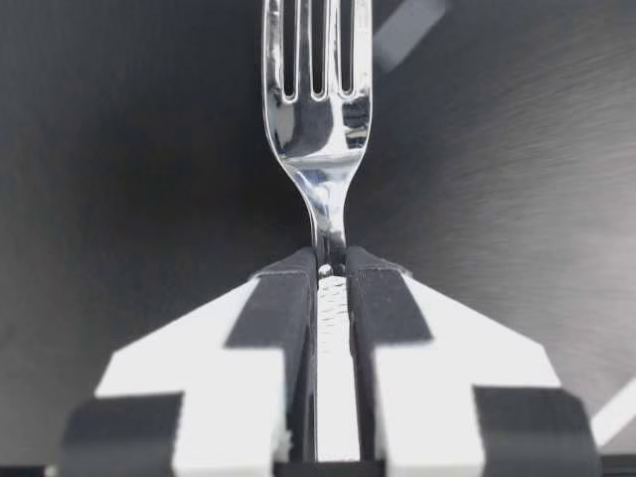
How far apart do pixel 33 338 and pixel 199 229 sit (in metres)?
0.060

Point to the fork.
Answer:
[318, 119]

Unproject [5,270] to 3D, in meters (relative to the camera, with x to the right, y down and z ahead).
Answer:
(-0.092, 0.010, 0.175)

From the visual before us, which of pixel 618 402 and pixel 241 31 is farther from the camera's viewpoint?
pixel 618 402

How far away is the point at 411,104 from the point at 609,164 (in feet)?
0.211

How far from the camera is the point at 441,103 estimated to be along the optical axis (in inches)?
6.76

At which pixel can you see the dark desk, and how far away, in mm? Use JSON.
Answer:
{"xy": [120, 149], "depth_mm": 165}

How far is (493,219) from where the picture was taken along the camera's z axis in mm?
189

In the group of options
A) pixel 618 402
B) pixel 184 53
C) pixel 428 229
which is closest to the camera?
pixel 184 53

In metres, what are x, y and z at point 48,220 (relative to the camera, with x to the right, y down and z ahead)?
(-0.078, -0.004, 0.170)

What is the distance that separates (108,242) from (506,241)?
116mm

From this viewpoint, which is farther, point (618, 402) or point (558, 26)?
point (618, 402)

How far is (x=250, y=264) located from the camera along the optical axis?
184 millimetres

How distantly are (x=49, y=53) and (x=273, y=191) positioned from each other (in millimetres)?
65

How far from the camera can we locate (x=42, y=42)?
15.2 cm

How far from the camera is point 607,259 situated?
0.661ft

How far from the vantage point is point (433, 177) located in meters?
0.180

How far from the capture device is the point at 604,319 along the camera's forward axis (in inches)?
8.34

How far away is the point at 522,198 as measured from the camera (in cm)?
18.7
